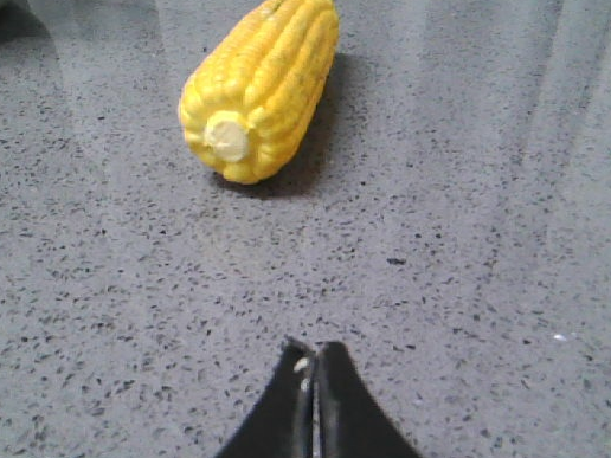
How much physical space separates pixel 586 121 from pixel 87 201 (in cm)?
23.8

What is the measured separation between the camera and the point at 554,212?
229mm

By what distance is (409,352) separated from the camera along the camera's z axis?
0.172 metres

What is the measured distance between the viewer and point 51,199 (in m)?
0.230

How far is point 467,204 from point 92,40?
0.257m

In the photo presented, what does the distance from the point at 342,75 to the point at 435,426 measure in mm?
224

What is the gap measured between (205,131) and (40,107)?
0.397ft

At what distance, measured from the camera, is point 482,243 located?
213mm

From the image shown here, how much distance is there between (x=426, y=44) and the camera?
0.370 m

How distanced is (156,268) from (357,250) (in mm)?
70

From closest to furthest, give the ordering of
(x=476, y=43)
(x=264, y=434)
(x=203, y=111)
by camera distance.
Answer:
(x=264, y=434)
(x=203, y=111)
(x=476, y=43)

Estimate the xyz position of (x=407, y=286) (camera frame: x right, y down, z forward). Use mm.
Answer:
(34, 19, 194)

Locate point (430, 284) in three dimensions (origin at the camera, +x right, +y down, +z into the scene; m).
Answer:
(0.042, 0.019, 0.195)

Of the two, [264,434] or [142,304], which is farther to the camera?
[142,304]

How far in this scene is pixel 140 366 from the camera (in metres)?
0.167

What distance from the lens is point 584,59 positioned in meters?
0.353

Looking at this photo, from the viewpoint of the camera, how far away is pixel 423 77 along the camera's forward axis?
329 millimetres

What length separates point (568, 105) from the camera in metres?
0.302

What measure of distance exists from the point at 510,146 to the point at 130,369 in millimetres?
194

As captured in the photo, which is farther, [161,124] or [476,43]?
[476,43]

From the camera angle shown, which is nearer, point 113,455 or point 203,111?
point 113,455

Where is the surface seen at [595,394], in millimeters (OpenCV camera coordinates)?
(81, 46, 162)

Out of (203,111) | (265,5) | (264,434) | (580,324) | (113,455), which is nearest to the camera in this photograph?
(264,434)
